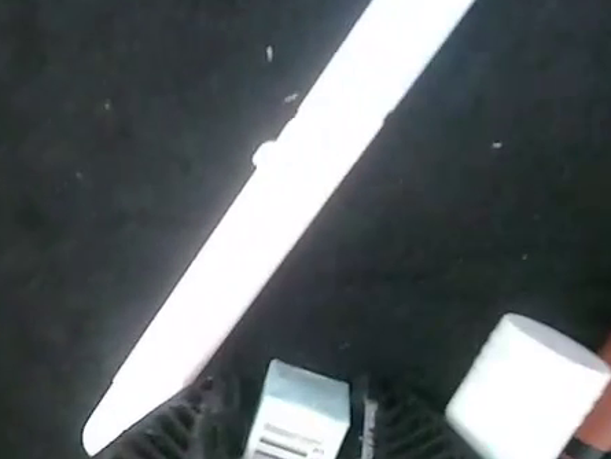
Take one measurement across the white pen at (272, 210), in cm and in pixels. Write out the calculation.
Physical span ≈ 1.3 cm
Edges: (243, 188), (303, 233)
Span in pixels = √((303 − 243)² + (233 − 188)²) = 75 px
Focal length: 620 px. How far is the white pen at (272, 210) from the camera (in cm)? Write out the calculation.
Depth = focal length × physical span ÷ span in pixels = 620 × 1.3 ÷ 75 = 10.7 cm
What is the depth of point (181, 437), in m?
0.109
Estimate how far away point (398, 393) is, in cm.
11.7
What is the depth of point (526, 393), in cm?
10.0
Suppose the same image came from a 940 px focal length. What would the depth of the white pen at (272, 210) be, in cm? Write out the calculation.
Depth = focal length × physical span ÷ span in pixels = 940 × 1.3 ÷ 75 = 16.3 cm
